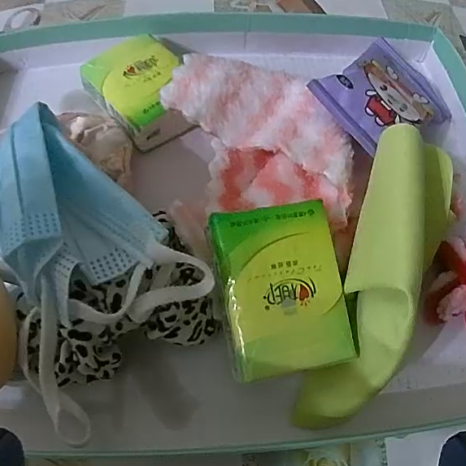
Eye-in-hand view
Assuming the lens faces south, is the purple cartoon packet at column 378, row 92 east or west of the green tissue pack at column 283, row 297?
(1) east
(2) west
(2)
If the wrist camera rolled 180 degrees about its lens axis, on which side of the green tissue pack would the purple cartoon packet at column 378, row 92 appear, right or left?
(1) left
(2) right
(1)
